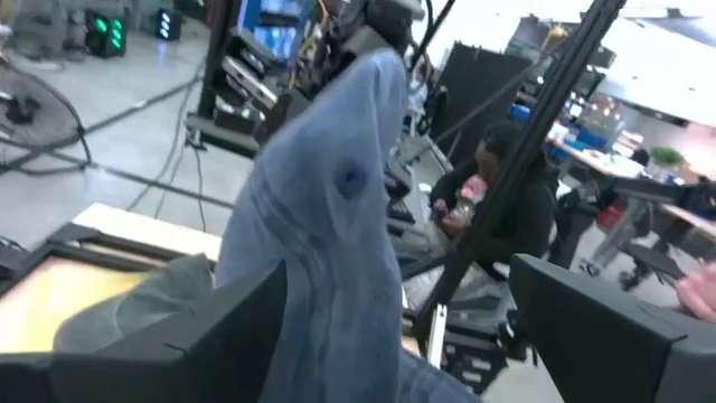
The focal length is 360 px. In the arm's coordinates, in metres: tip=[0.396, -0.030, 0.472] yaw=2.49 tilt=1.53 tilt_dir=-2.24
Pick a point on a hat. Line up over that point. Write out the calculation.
Hat: pixel (335, 224)
Spot straight below the gripper: (392, 271)
Error right in the image ≈ -0.022 m
Error up in the image ≈ 0.004 m
Image right, in the arm's axes = (cos(yaw), sin(yaw)) = (cos(2.49), sin(2.49)) = (-0.795, 0.606)
Image up, in the arm's axes = (-sin(yaw), cos(yaw)) = (-0.606, -0.795)
Move = error right × image right + error up × image up = -0.022 × (-0.795, 0.606) + 0.004 × (-0.606, -0.795) = (0.015, -0.017) m
Target = tip + move = (0.396, -0.030) + (0.015, -0.017) = (0.411, -0.047) m
Length of the move = √(0.015² + (-0.017)²) = 0.023 m
Lined up already (within 0.02 m)? 0.023 ≥ 0.02, so no
